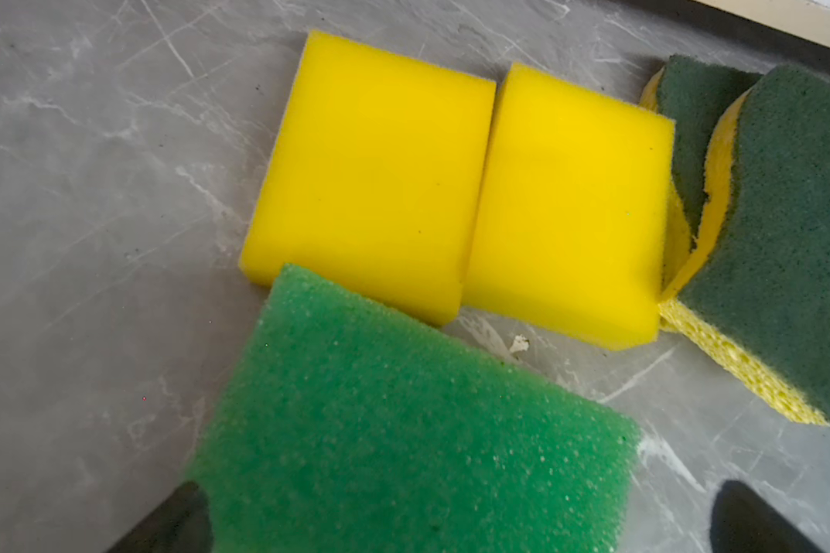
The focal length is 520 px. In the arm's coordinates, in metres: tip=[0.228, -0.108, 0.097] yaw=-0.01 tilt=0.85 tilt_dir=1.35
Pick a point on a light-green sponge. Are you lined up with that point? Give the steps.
Light-green sponge: pixel (414, 459)
Going straight down, the gripper lands at: (416, 490)
Offset right in the picture: about 0.000 m
Offset up in the picture: about 0.007 m
Picture right, in the arm's axes = (cos(yaw), sin(yaw)) = (cos(-0.01), sin(-0.01)) = (1.000, -0.010)
Picture up, in the arm's axes = (-sin(yaw), cos(yaw)) = (0.010, 1.000)
Move = offset right * picture right + offset up * picture up = 0.000 * (1.000, -0.010) + 0.007 * (0.010, 1.000) = (0.000, 0.007) m
Target = tip + move = (0.228, -0.108) + (0.000, 0.007) = (0.228, -0.101) m
Length of the move = sqrt(0.000^2 + 0.007^2) = 0.007 m
Lined up (within 0.02 m)? 0.007 < 0.02, so yes
